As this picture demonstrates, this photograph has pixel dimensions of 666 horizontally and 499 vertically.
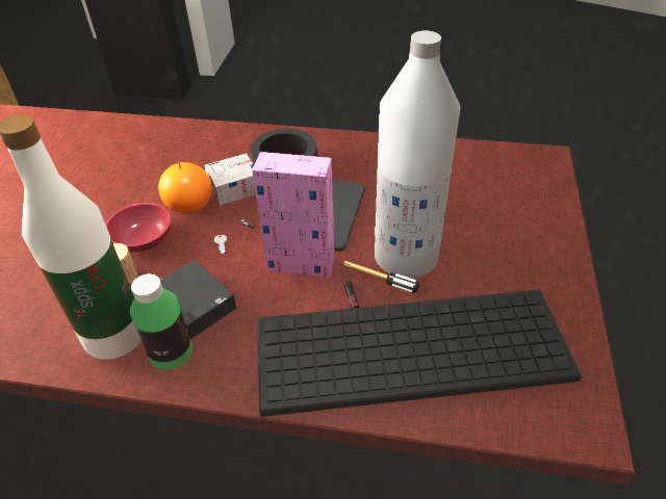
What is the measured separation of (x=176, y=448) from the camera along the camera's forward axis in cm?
147.4

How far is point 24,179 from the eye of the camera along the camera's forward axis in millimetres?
534

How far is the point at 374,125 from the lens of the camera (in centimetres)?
250.3

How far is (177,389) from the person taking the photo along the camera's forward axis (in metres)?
0.662

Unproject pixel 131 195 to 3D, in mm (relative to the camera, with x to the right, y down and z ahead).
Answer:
(-315, -84, 913)

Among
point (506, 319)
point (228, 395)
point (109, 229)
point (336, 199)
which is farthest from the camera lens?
point (336, 199)

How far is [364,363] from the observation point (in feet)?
2.179

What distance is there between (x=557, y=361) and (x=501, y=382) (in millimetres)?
72

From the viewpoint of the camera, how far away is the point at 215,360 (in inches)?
27.13

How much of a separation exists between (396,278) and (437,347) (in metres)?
0.116

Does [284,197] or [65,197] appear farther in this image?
[284,197]

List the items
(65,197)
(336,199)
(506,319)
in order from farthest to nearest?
1. (336,199)
2. (506,319)
3. (65,197)

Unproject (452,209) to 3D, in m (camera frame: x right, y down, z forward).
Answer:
(0.178, -0.060, 0.871)

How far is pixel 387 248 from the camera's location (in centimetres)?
75.3

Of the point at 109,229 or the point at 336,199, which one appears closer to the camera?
the point at 109,229

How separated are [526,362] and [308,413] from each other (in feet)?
0.821

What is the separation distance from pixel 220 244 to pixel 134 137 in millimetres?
337

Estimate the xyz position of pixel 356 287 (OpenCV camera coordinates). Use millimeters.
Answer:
(31, 50, 765)

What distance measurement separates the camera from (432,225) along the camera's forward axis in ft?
2.351

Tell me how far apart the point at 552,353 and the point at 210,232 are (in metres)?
0.487

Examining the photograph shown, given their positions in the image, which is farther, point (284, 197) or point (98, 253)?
point (284, 197)

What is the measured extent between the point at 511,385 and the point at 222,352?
0.335m

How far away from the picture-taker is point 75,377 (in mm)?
676
